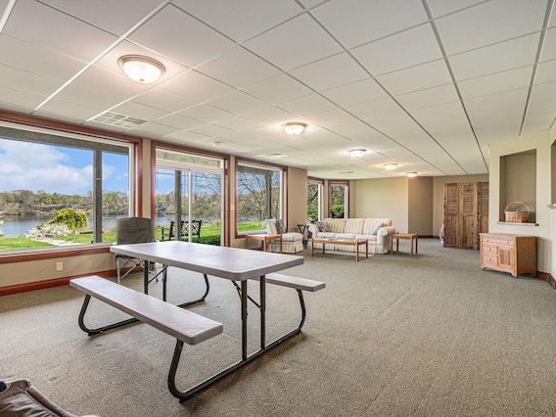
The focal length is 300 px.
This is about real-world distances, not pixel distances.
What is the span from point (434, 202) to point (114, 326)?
39.1 feet

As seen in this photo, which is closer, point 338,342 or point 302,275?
point 338,342

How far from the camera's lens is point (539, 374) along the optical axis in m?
2.15

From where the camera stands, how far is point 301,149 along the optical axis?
6.42 meters

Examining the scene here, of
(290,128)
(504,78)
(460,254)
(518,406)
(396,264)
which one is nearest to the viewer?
(518,406)

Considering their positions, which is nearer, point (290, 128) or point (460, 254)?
point (290, 128)

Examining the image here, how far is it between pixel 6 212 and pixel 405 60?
5337 millimetres

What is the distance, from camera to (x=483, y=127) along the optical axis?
4737 mm

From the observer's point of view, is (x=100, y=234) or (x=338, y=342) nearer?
(x=338, y=342)

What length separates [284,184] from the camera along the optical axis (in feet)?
29.4

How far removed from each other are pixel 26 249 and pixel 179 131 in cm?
285

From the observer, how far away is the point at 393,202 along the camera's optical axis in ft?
39.1

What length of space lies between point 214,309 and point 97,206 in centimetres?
310

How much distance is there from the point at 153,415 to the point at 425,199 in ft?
39.6

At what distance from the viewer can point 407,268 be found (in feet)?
19.2

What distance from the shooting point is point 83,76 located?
288cm

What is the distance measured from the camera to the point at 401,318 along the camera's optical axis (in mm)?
3202

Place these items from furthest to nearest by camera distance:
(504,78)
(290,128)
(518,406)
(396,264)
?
(396,264) → (290,128) → (504,78) → (518,406)

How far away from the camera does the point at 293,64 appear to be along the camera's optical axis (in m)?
2.63

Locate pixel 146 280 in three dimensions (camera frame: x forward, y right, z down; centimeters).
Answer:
(338, -151, 83)

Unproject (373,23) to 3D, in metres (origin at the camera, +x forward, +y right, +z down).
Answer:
(2.05, 0.65, -1.27)

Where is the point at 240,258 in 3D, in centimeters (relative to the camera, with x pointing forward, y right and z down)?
(256, -33, 44)

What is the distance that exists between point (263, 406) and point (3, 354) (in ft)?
7.15
